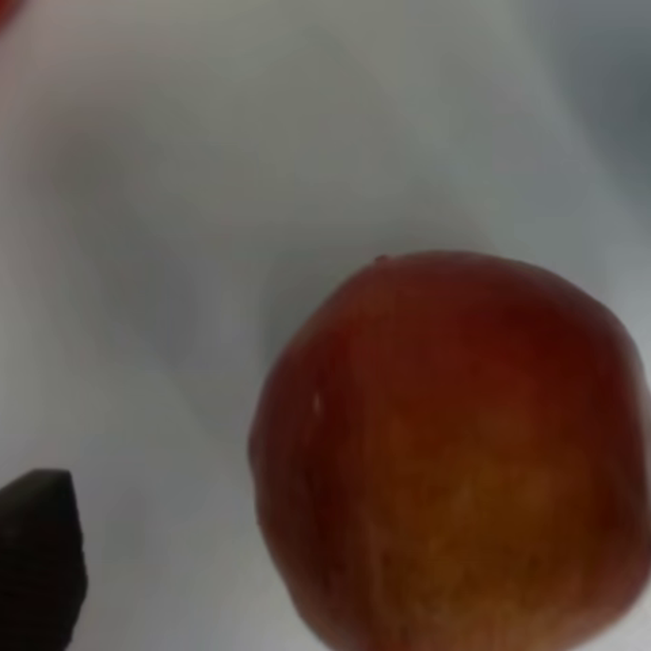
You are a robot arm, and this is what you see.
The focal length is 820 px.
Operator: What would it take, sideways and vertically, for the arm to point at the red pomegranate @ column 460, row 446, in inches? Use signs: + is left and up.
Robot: [-0.2, 0.8]
